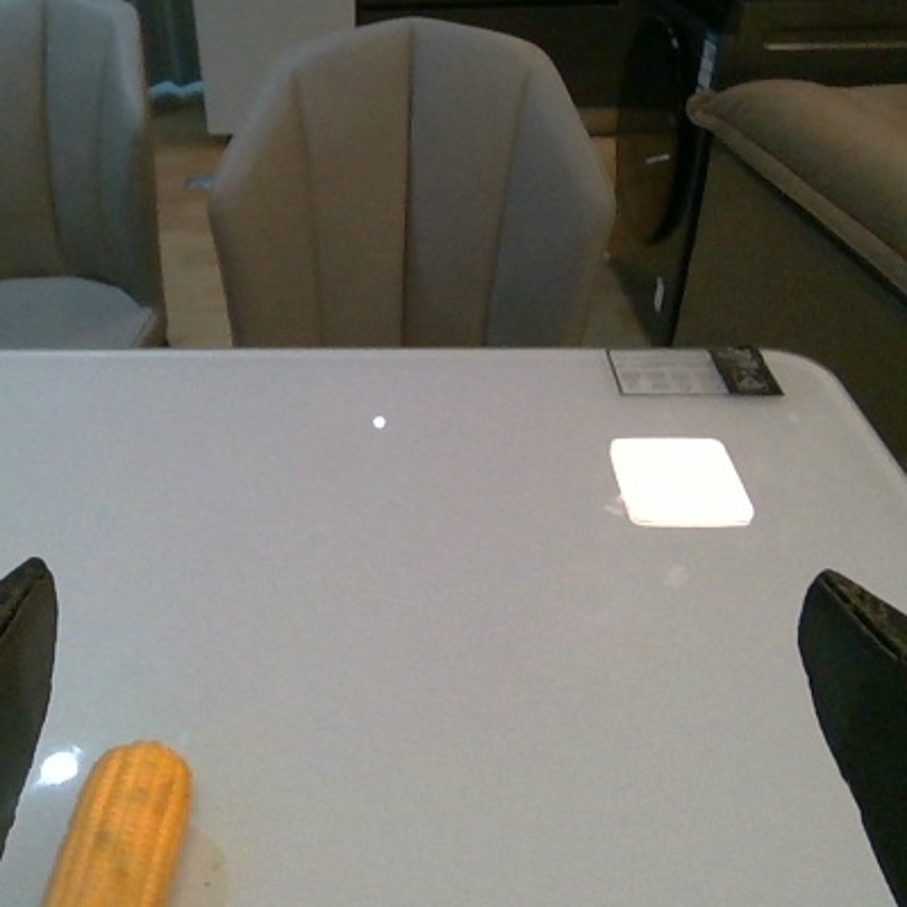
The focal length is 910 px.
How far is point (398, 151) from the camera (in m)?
1.016
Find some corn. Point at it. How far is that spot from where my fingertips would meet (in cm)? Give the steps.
Where the fingertips would meet: pixel (424, 598), depth: about 10.0 cm
Corn: pixel (112, 874), depth: about 36.6 cm
Forward = object depth - fingertip depth = 36.6 - 10.0 = 26.6 cm
Right of the fingertips: about -10.6 cm
Down from the fingertips: about 17.3 cm
Distance = sqrt(forward^2 + right^2 + down^2) = sqrt(26.6^2 + (-10.6)^2 + 17.3^2) = 33.5 cm
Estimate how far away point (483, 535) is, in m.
0.626
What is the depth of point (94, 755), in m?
0.466
